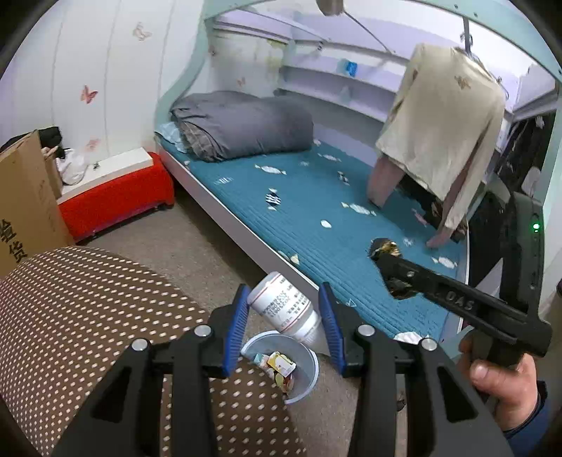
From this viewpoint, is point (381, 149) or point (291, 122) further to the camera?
point (291, 122)

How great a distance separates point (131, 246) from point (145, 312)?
1.162 meters

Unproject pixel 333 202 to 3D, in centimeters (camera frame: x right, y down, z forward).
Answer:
(23.8, -15.0, 98.6)

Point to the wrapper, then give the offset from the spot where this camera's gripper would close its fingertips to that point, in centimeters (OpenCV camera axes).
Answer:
(385, 248), offset (10.0, -2.2, 6.3)

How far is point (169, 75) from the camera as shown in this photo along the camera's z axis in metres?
1.041

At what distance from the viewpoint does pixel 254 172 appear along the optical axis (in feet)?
3.520

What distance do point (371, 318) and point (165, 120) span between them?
1673 mm

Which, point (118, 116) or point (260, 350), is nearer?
point (260, 350)

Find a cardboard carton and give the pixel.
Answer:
[25, 211]

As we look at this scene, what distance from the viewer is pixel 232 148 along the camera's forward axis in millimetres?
1078

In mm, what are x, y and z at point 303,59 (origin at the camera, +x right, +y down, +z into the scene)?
(186, -1577, 1463)

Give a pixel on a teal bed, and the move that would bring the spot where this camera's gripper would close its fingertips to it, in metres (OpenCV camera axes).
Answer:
(316, 218), offset (0.137, -0.100, 0.733)

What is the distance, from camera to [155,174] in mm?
1137

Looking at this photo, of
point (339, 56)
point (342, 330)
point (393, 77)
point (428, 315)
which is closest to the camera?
point (342, 330)

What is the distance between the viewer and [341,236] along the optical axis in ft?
2.646

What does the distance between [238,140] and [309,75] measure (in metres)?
1.068

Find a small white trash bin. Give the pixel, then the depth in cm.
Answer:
[309, 366], 62.2 cm

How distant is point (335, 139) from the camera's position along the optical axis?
1664mm

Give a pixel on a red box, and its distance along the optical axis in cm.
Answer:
[116,200], 100.6 cm

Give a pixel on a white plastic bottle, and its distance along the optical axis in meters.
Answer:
[285, 308], 0.106 meters

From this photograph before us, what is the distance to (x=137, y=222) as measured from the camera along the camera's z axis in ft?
4.010

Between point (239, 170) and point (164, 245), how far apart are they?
618 millimetres

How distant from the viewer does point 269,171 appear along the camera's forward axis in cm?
111.9
